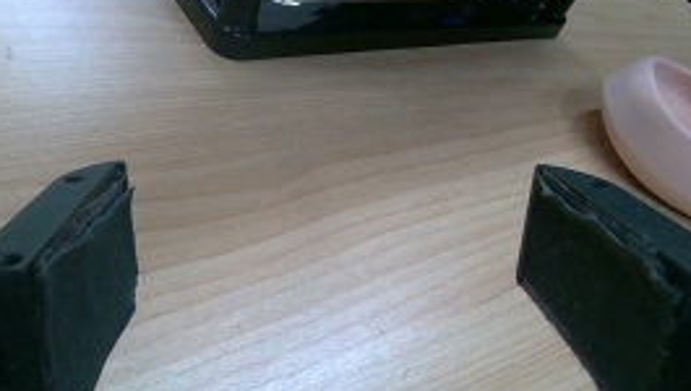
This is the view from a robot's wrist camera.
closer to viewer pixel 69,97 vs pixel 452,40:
pixel 69,97
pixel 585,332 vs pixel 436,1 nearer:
pixel 585,332
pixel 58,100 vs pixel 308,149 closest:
pixel 58,100
